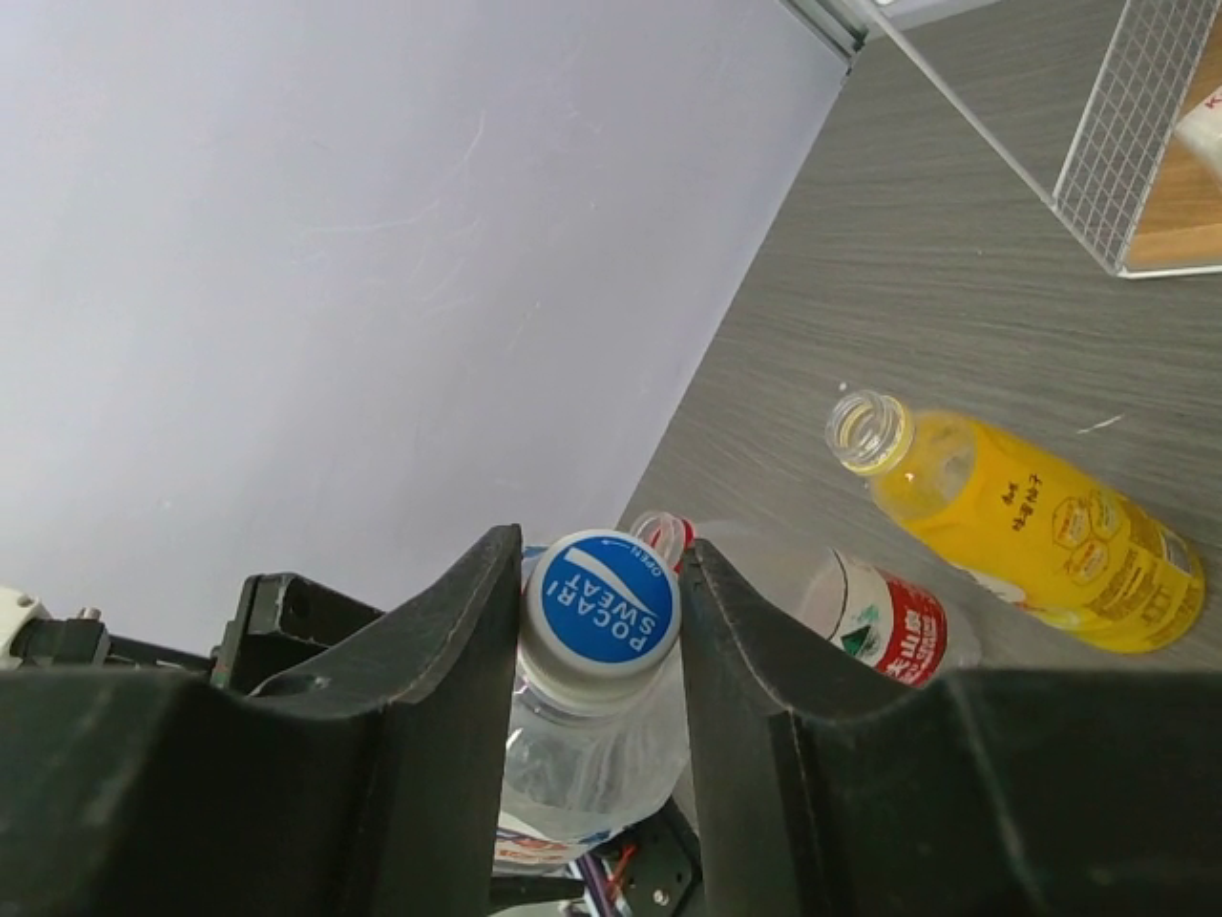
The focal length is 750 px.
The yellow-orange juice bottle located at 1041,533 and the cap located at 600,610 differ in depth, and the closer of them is the cap.
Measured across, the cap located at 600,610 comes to 2.6 centimetres.
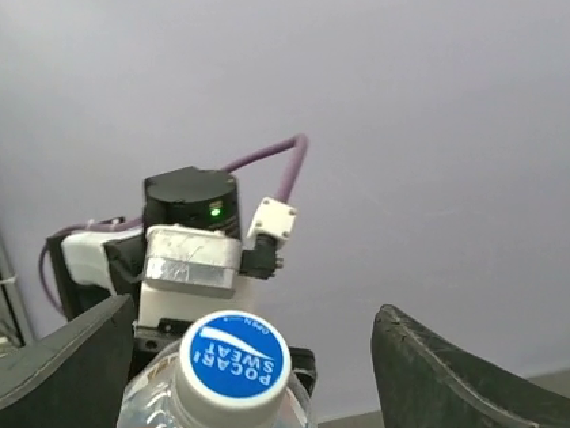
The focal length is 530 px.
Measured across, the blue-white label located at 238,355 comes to 2.4 centimetres.
